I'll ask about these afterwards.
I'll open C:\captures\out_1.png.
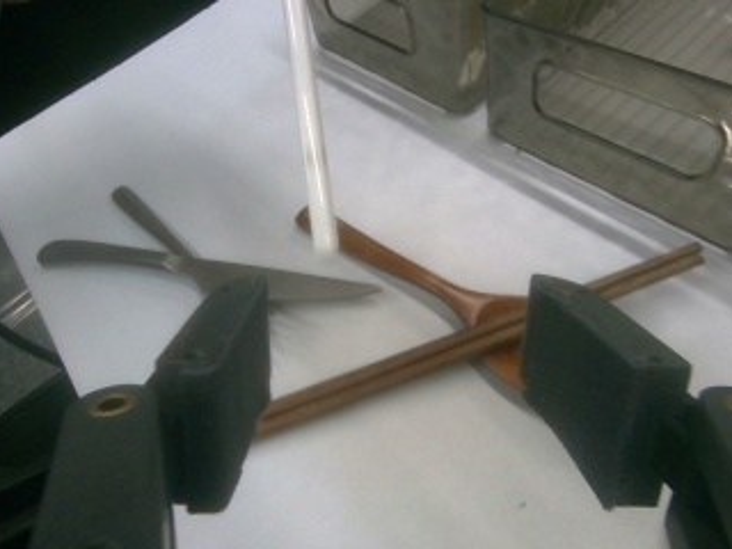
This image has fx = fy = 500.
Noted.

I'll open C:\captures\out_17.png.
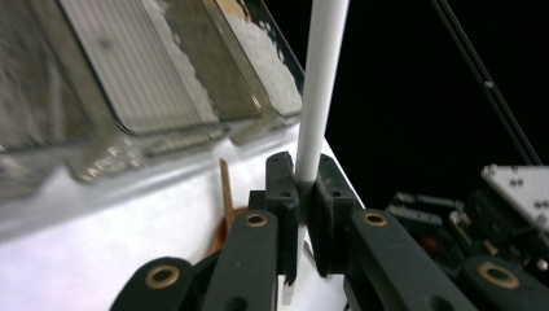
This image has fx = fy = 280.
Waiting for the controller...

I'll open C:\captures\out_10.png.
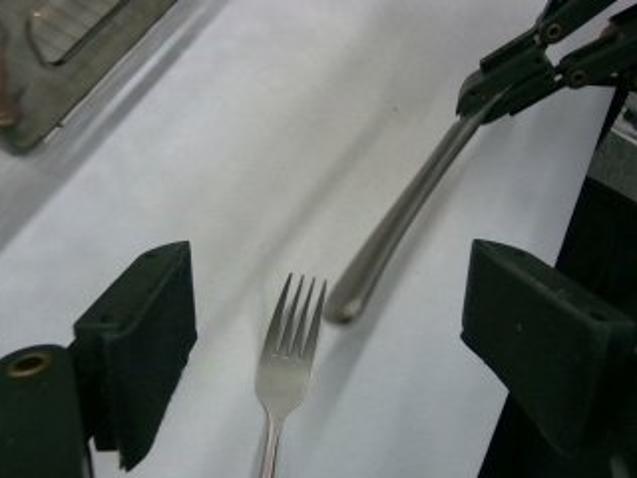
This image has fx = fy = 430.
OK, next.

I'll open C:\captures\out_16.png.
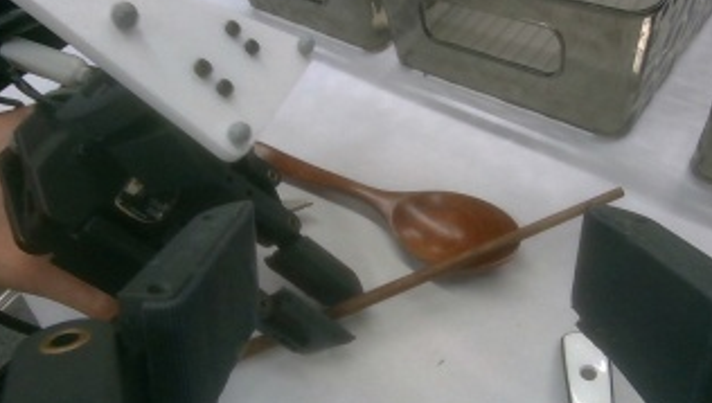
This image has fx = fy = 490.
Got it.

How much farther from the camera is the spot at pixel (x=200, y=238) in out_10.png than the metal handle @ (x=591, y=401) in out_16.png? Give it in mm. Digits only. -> 36
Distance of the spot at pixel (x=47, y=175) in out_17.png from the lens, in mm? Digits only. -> 157
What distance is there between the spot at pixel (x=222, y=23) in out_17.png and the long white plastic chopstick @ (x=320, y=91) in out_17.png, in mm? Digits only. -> 274
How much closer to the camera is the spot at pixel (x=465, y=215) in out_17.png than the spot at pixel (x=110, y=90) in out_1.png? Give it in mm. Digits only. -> 152
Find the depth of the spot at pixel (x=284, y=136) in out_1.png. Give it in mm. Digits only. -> 329
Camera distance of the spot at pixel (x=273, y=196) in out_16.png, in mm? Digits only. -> 211
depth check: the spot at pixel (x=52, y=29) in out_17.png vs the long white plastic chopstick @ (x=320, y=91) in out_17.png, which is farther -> spot at pixel (x=52, y=29) in out_17.png
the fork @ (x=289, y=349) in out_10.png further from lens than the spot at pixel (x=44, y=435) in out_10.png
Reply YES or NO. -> YES
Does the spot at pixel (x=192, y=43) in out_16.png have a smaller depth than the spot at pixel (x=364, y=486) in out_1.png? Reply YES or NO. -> YES
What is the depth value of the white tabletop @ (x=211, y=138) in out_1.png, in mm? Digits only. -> 345
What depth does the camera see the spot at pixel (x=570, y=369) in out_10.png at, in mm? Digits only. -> 72
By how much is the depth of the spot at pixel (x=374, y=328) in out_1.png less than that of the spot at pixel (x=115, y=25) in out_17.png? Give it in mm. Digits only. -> 50
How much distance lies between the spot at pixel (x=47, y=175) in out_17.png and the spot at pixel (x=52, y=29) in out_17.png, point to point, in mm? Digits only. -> 88
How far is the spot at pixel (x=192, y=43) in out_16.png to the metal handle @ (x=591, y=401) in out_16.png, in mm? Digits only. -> 178
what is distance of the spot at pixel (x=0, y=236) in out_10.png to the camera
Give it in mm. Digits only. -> 190
